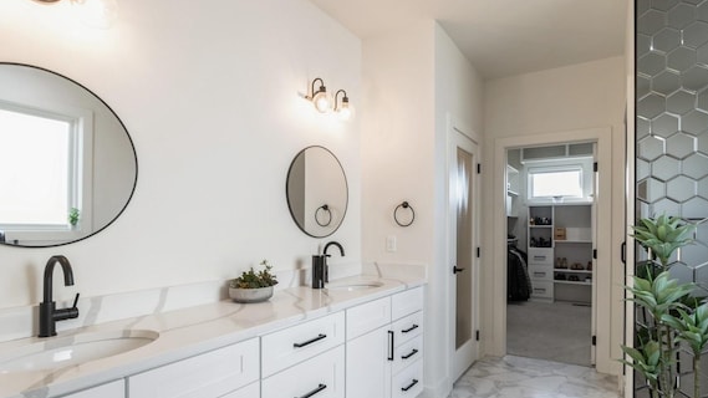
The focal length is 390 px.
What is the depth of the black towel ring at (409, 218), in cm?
287.7
